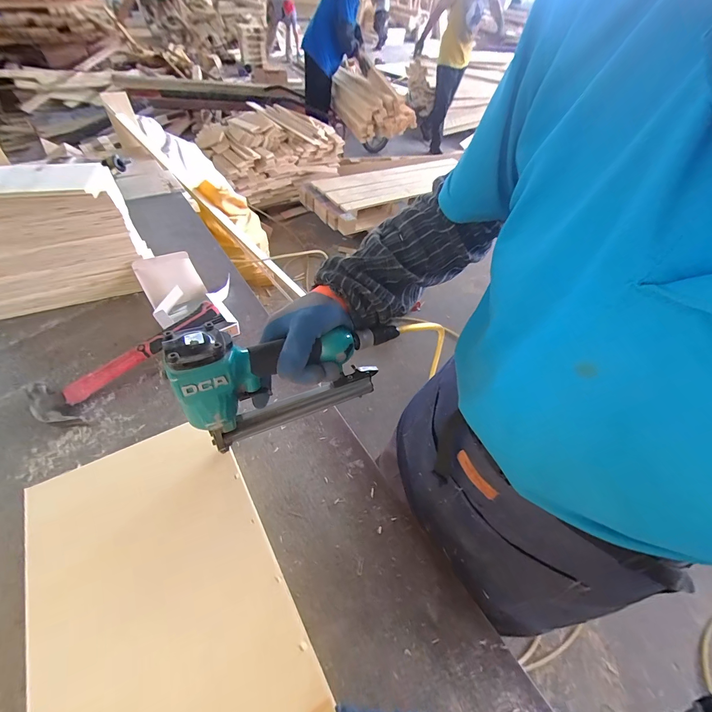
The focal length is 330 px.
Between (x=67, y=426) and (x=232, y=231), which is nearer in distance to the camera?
(x=67, y=426)

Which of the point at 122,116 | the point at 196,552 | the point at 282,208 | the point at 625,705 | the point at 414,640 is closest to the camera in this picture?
the point at 196,552

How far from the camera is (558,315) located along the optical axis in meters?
0.239

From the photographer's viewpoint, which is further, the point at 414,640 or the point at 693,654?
the point at 693,654

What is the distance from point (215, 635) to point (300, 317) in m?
0.304

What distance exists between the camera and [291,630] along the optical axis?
30.3 cm

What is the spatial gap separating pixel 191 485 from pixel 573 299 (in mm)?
417

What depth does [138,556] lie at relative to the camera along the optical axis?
326 mm

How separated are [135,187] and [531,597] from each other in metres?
1.477

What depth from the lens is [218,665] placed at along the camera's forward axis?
28.1 cm

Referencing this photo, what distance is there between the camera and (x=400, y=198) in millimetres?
2476

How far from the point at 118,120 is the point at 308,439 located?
1.529 metres

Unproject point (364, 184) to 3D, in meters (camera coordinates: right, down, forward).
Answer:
(0.062, -1.281, 2.455)

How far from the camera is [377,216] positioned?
7.804ft

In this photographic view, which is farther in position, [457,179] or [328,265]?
[328,265]

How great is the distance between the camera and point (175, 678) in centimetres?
27.3

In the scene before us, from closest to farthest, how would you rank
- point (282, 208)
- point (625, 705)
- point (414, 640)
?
1. point (414, 640)
2. point (625, 705)
3. point (282, 208)

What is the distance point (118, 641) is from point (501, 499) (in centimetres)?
39.0

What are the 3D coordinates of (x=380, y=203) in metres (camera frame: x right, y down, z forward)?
(0.175, -1.103, 2.376)

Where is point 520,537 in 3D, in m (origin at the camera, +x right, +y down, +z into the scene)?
(0.191, 0.211, 0.382)

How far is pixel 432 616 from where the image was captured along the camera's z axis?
421mm

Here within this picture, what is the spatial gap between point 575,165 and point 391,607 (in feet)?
1.644

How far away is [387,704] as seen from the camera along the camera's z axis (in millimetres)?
361
